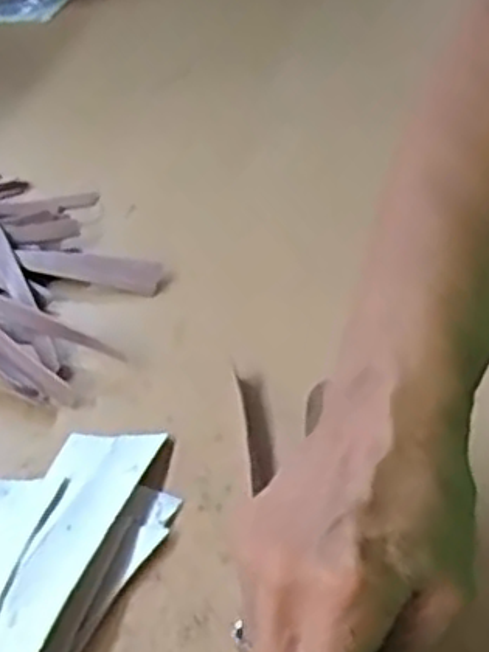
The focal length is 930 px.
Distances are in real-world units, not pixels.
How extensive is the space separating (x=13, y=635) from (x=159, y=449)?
0.107 metres

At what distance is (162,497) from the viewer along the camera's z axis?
0.395 metres

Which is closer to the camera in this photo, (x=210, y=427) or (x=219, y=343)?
(x=210, y=427)

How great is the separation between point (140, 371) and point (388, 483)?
22.7 centimetres

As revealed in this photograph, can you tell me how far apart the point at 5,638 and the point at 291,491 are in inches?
5.01

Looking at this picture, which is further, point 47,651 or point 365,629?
point 47,651

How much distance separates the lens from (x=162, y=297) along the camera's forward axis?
51.2 cm

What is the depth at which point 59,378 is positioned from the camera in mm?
460

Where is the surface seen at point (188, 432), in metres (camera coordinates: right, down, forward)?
(-0.026, 0.049, 0.429)

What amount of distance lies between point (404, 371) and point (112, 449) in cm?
17.5

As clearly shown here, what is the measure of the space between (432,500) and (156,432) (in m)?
0.191

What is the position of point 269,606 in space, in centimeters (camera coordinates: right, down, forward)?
(0.7, 7.9, 25.9)

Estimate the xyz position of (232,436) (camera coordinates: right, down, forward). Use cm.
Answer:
(-0.6, 5.1, 42.4)

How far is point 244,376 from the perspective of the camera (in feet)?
1.476

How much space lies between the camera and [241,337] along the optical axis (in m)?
0.477

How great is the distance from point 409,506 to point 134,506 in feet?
0.528

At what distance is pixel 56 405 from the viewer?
45.0 centimetres

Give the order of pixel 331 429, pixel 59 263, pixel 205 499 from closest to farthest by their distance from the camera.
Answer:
pixel 331 429, pixel 205 499, pixel 59 263

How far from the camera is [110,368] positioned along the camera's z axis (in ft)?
1.527

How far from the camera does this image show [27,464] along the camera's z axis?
1.384ft

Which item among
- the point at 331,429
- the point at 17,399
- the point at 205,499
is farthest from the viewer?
the point at 17,399

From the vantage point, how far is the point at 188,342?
48.2cm
